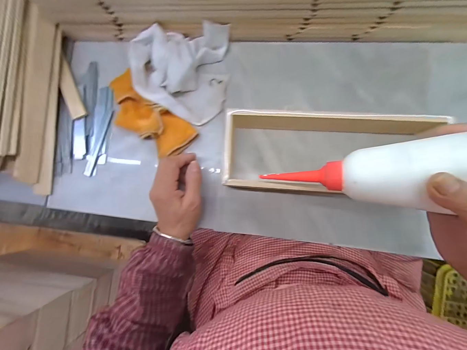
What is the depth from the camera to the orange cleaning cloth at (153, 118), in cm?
34.4
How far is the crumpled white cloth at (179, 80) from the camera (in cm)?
33.3
